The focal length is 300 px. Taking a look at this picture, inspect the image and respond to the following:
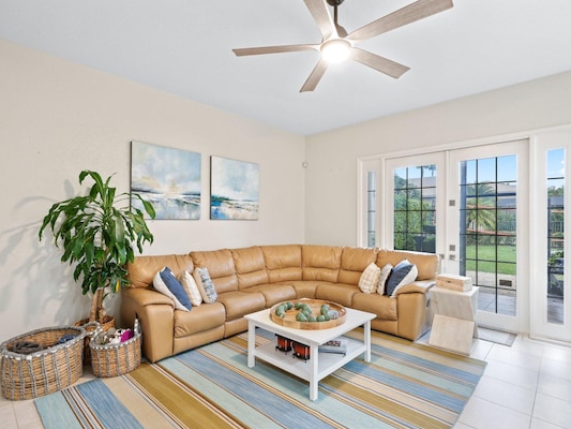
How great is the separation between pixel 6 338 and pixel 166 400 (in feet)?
5.47

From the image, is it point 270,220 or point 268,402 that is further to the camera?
point 270,220

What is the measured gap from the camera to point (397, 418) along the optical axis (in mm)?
2012

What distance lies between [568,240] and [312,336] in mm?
3003

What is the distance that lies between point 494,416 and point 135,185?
3.87 meters

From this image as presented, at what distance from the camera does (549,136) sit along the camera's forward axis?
10.9 feet

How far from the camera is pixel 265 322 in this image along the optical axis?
265cm

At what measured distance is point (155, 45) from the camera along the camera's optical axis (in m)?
2.75

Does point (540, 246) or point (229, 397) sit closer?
point (229, 397)

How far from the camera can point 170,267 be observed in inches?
135

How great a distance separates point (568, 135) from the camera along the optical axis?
3.21 metres

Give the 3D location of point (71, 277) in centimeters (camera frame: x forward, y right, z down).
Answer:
(299, -214, 63)

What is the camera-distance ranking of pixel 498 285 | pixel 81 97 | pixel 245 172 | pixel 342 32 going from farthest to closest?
pixel 245 172, pixel 498 285, pixel 81 97, pixel 342 32

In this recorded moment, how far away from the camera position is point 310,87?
105 inches

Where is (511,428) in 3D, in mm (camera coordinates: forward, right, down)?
(1927, 1464, 1386)

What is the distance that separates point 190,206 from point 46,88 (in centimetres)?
184

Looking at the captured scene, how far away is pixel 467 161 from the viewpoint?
3.91m

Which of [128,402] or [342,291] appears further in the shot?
[342,291]

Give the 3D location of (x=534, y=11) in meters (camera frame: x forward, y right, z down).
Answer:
(2.26, 1.86, -1.51)

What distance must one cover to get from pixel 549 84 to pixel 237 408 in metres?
4.43

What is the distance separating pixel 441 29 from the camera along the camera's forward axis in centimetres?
248

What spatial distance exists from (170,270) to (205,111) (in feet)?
7.27

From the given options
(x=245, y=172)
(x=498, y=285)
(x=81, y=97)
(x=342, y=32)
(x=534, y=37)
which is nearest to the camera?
(x=342, y=32)
